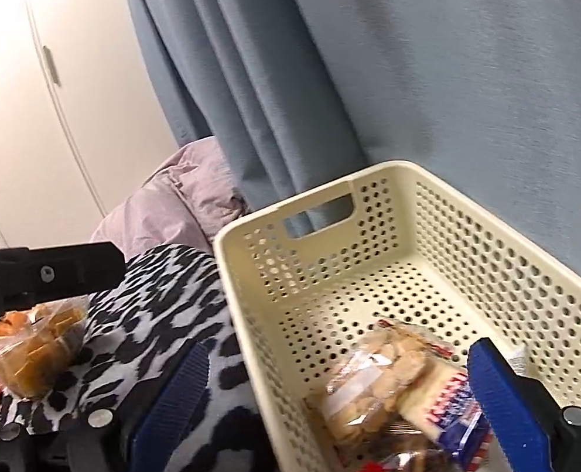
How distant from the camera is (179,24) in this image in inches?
13.59

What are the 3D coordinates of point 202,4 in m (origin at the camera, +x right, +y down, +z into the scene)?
(-0.096, -0.233, 0.303)

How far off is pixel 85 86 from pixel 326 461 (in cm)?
140.5

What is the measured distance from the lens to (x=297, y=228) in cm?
33.7

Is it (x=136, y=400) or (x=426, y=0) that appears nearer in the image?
(x=136, y=400)

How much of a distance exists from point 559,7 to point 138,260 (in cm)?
46.7

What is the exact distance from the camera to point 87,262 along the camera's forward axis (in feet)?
0.388

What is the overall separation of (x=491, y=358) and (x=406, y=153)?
251 millimetres

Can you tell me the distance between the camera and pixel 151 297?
1.018 ft

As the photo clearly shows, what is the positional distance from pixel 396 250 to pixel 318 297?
96mm

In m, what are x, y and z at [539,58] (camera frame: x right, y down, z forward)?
(0.123, -0.093, 0.135)

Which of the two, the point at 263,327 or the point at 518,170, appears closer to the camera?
the point at 518,170

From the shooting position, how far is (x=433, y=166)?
0.932 ft

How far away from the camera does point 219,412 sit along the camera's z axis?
0.159 metres

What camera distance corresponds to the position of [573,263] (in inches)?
6.42

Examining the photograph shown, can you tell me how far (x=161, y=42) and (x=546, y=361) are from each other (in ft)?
4.536

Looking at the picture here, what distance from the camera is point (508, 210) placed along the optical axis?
0.693 ft

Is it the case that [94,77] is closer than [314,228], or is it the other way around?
[314,228]

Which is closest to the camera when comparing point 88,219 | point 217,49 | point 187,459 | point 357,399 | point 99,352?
point 187,459

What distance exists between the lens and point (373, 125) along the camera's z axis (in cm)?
31.6

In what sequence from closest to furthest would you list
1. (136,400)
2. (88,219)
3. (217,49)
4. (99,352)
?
(136,400)
(99,352)
(217,49)
(88,219)

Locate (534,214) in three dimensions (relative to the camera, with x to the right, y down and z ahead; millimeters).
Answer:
(151, -15, 187)

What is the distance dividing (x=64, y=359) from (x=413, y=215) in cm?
33.8
